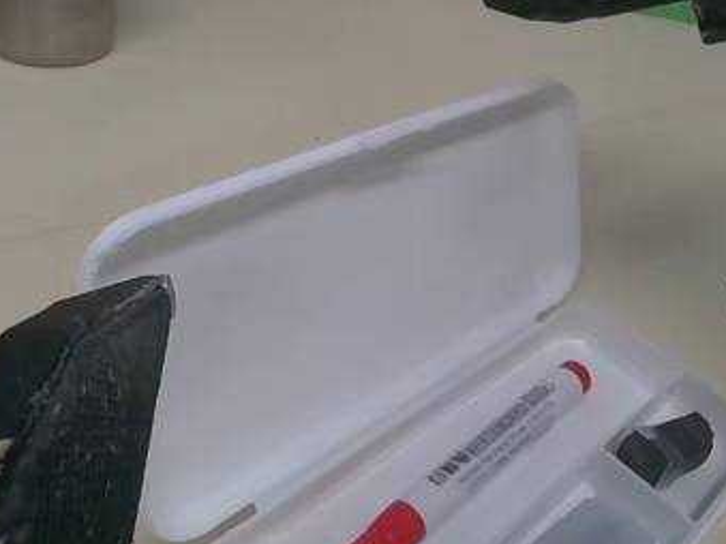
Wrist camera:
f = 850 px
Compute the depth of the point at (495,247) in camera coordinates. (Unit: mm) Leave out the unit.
302
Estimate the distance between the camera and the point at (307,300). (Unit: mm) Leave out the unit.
248
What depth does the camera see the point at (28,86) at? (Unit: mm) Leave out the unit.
414
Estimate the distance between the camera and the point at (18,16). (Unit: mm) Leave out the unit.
414
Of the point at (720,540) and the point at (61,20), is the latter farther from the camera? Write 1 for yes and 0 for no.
1
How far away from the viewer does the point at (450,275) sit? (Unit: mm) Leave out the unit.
289
